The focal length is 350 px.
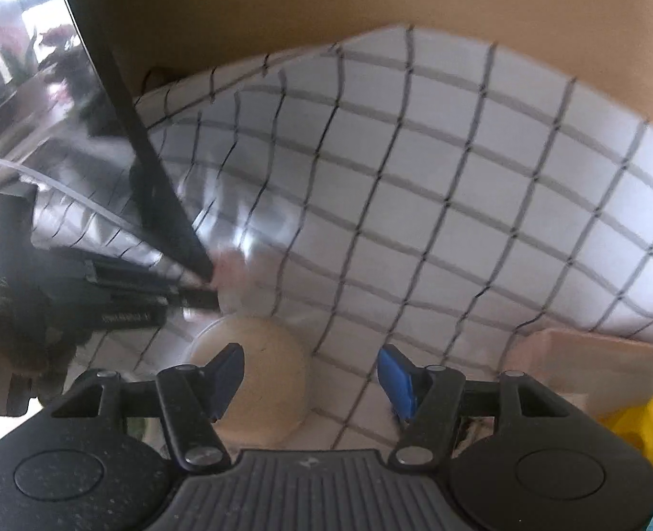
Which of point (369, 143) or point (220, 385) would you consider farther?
point (369, 143)

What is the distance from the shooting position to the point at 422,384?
0.089 m

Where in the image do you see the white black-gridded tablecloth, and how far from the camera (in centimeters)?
[472,182], 19.2 centimeters

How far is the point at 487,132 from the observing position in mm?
178

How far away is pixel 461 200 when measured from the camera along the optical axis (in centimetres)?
19.8

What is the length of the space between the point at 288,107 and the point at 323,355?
175mm

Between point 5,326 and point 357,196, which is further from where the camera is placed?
point 357,196

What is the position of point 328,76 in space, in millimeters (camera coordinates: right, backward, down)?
(3, -201, -118)

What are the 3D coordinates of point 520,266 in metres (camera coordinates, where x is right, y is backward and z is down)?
(0.119, -0.196, 0.000)

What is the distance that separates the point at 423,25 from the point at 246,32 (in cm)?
11.7

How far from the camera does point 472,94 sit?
0.563 ft

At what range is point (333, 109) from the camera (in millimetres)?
212

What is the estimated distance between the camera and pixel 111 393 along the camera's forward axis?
0.068 metres

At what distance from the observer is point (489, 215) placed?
7.66 inches

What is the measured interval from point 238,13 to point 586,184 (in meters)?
0.240

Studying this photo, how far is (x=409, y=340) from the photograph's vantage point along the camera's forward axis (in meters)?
0.240

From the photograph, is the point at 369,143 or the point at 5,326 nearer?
the point at 5,326

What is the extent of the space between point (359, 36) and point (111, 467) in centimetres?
21.9
